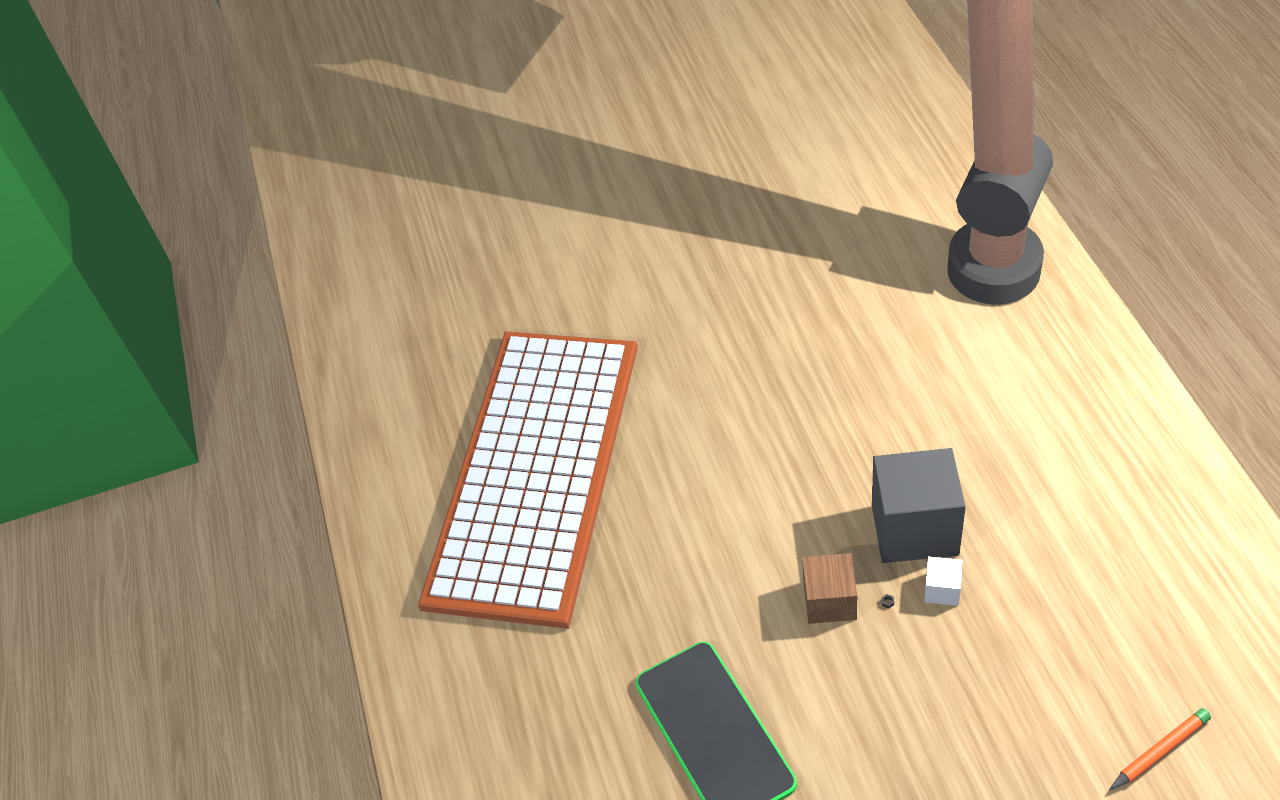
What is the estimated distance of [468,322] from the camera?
139.6cm

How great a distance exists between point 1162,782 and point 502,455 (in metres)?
0.602

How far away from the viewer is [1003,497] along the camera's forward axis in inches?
47.51

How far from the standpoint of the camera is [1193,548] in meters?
1.157

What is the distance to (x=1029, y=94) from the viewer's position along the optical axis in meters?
1.172

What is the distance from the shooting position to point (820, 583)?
1.131 m

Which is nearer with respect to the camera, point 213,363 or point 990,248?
point 990,248

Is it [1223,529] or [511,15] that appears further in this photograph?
[511,15]

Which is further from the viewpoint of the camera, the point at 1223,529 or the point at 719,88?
the point at 719,88

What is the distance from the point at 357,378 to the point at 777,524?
0.437 metres

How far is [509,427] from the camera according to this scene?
129.0 centimetres

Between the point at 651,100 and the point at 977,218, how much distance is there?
0.449 m

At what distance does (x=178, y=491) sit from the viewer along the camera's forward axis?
6.855 ft

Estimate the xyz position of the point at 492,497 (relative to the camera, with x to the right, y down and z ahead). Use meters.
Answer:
(-0.129, 0.085, 1.245)

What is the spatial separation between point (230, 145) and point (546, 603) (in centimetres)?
164.8

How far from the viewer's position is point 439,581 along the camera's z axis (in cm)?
119.9

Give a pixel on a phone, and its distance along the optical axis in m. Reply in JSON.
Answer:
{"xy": [714, 728], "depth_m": 1.100}

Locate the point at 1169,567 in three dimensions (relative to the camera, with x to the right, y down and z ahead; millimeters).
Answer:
(428, 135, 1149)
